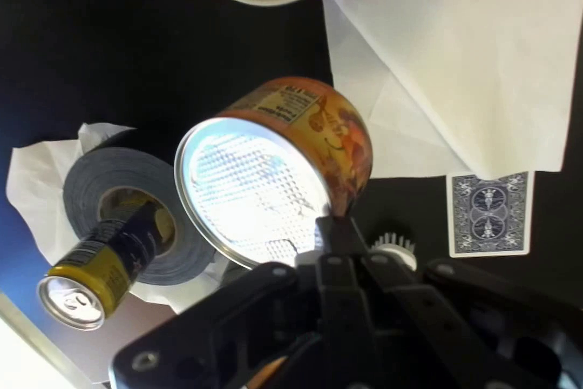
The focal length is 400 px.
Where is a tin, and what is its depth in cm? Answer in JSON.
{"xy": [83, 287], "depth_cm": 28.5}
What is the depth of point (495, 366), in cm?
7.4
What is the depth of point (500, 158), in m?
0.306
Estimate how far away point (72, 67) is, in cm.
36.3
